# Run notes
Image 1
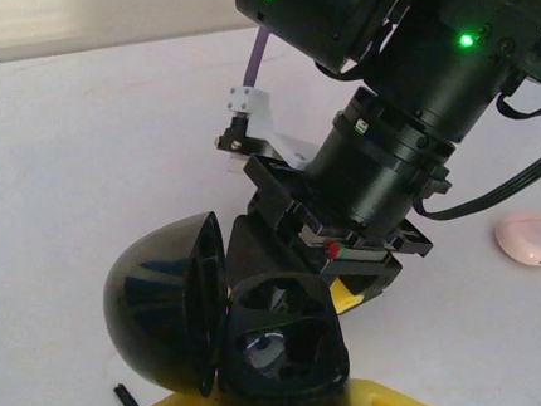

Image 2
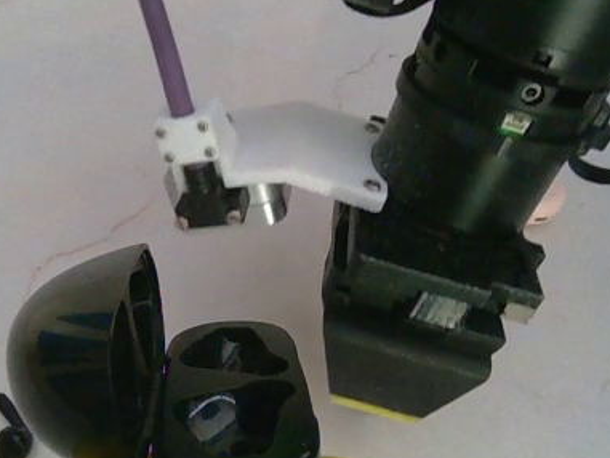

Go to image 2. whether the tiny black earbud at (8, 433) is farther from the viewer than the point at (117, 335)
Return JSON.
{"value": true}
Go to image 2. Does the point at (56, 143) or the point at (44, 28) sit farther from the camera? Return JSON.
{"value": "point at (44, 28)"}
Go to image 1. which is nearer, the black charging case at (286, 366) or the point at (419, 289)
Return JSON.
{"value": "black charging case at (286, 366)"}
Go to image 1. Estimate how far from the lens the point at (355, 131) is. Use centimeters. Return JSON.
{"value_cm": 23.6}
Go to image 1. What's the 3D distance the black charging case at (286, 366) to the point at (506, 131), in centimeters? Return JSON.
{"value_cm": 48.6}
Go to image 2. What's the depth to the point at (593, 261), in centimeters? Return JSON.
{"value_cm": 38.7}
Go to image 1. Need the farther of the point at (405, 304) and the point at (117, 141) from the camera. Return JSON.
{"value": "point at (117, 141)"}
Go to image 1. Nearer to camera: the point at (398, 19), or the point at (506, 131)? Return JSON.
{"value": "point at (398, 19)"}
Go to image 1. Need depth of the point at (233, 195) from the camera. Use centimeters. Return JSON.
{"value_cm": 38.9}
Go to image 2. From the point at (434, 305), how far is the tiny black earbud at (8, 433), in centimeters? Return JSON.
{"value_cm": 17.7}
